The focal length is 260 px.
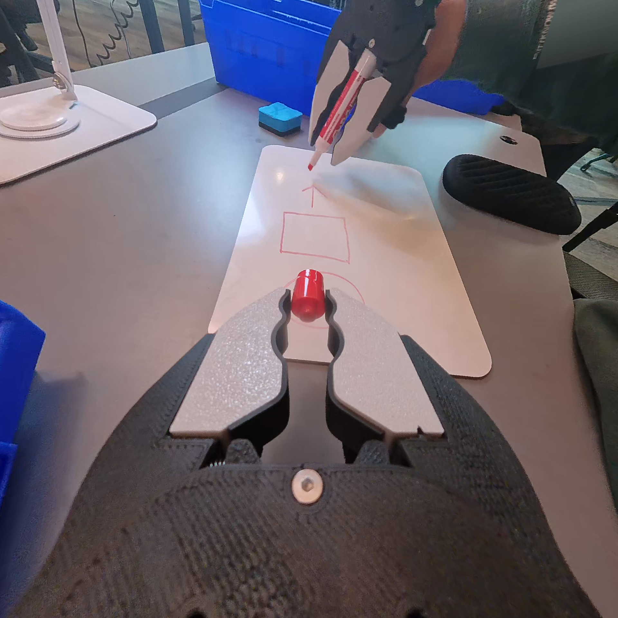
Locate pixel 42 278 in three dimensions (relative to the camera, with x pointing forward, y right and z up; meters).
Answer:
(0.202, -0.207, 0.024)

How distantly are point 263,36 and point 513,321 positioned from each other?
0.510m

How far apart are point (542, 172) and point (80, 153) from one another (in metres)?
0.686

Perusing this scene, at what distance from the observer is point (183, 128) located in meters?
0.362

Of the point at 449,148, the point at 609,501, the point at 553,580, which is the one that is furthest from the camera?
the point at 449,148

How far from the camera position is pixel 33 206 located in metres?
0.242

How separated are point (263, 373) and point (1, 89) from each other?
576mm

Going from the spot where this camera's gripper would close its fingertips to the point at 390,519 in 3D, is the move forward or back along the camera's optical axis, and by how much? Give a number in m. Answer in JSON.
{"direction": "back", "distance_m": 0.099}

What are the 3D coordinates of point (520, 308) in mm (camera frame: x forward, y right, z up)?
(257, 210, 0)

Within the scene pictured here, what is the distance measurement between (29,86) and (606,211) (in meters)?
1.329

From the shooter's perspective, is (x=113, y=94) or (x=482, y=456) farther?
(x=113, y=94)

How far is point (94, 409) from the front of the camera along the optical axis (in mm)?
158

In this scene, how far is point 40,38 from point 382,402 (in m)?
3.681

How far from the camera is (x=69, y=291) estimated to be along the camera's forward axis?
0.199 m

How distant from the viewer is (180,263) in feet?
0.751

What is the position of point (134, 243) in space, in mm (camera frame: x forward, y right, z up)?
(235, -158, 60)

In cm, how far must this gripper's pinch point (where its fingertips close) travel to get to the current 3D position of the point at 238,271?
11.0

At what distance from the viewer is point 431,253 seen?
28.4 centimetres

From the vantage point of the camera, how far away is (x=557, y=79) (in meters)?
0.263

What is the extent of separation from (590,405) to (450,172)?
1.038ft

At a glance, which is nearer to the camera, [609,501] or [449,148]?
[609,501]

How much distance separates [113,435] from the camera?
62mm

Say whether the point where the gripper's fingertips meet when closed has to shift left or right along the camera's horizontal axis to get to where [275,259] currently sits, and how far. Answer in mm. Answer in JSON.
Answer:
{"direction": "left", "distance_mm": 32}

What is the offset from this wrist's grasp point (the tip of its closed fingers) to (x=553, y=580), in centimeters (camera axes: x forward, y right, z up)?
(-10.2, 4.0, -5.3)

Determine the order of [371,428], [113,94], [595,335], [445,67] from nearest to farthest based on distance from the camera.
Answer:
[371,428], [595,335], [445,67], [113,94]

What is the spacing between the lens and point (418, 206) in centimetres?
33.4

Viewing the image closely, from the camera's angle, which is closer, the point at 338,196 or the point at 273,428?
the point at 273,428
